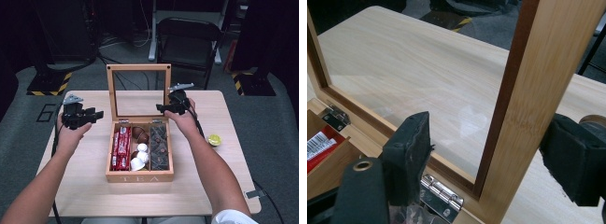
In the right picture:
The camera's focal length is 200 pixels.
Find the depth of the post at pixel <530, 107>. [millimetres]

68 mm.

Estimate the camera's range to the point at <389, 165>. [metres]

0.07 m.

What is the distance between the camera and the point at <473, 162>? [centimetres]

24 cm.

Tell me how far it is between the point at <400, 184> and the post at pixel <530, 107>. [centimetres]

5 cm.

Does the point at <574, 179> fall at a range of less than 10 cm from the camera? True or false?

True.

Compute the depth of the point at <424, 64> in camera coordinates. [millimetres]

356 mm.

